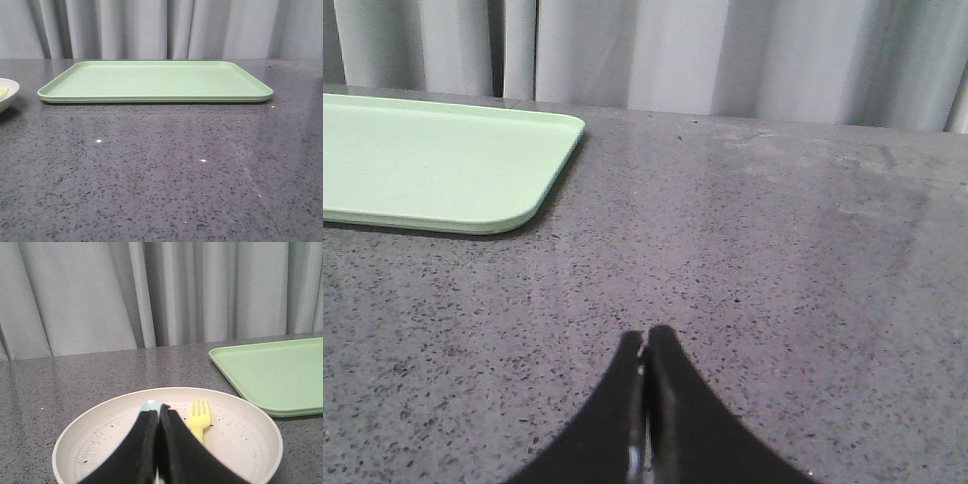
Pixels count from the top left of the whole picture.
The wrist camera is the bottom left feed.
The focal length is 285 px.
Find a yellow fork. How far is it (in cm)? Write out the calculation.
Position in the image: (199, 414)
Endpoints: (188, 417), (211, 423)
Size in pixels = sqrt((211 - 188)^2 + (423 - 417)^2) = 24 px
Actual size ≈ 2.7 cm
Distance = focal length * actual size / size in pixels = 285 * 2.7 / 24 = 32.1 cm
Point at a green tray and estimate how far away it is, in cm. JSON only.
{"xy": [286, 372], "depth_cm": 43.6}
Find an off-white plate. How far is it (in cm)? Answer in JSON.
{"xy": [244, 441], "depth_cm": 27.7}
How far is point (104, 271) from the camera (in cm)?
58.8
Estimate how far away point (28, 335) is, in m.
0.62
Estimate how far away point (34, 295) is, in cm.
60.2
